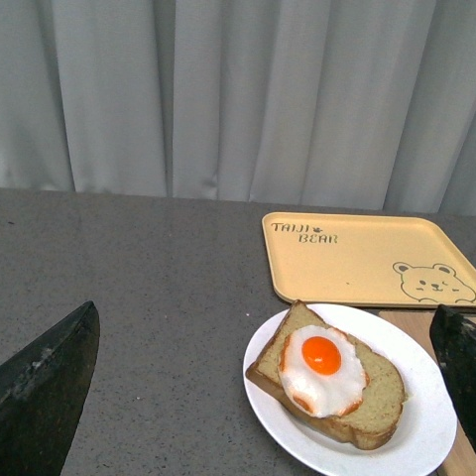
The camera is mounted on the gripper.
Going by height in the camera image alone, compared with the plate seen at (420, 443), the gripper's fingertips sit higher.
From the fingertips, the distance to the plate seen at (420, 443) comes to 328 mm.
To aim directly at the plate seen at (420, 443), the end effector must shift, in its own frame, down.
